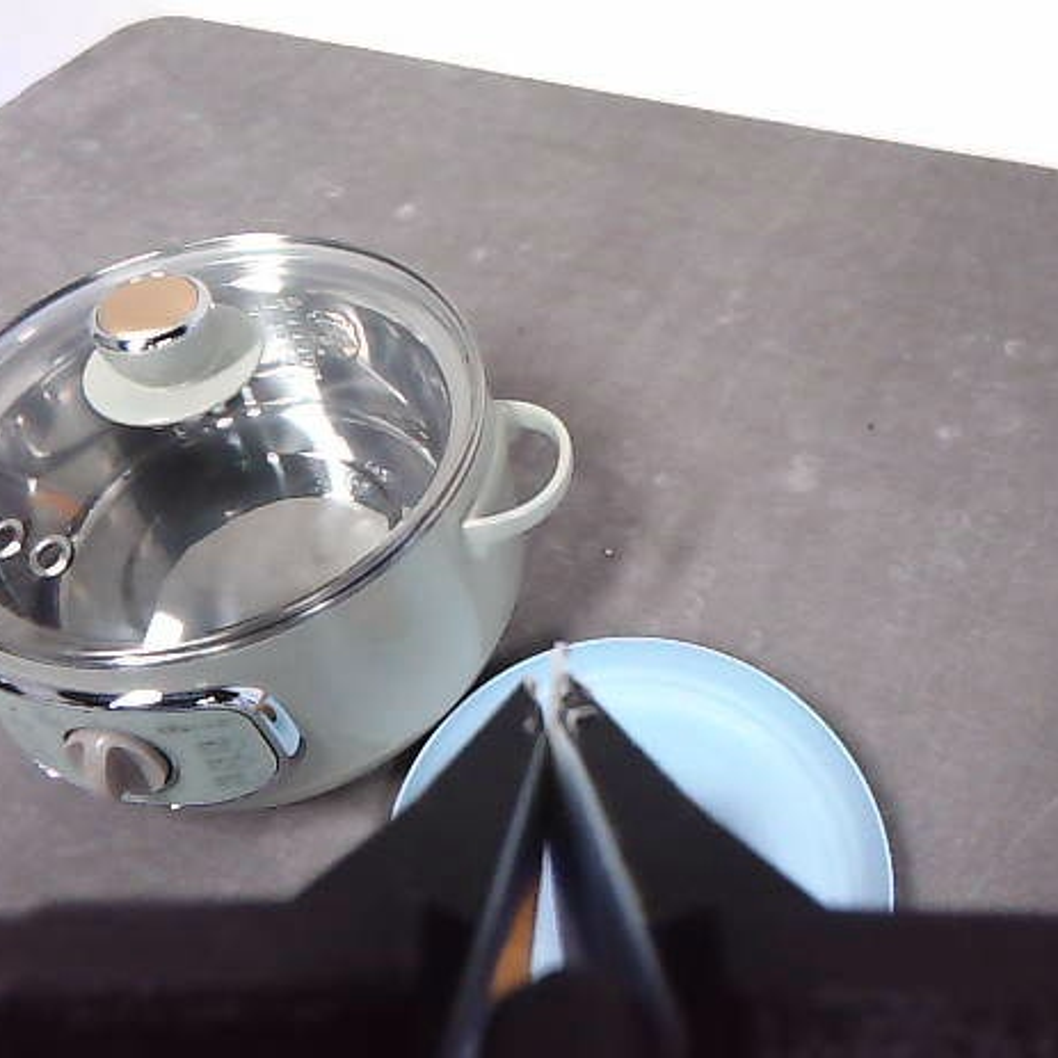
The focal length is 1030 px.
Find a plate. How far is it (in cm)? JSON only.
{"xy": [771, 764], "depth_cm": 44.5}
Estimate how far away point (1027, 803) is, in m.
0.432
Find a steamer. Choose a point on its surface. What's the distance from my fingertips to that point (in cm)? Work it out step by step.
Where the fingertips would meet: at (549, 705), depth ≈ 13.4 cm
Steamer: at (382, 634), depth ≈ 39.8 cm
Forward = object depth - fingertip depth = 39.8 - 13.4 = 26.4 cm
Right of the fingertips ≈ -6.5 cm
Down from the fingertips ≈ 2.4 cm
Total distance = √(forward² + right² + down²) = √(26.4² + (-6.5)² + 2.4²) = 27.3 cm
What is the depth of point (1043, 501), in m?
0.530
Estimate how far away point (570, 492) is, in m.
0.565
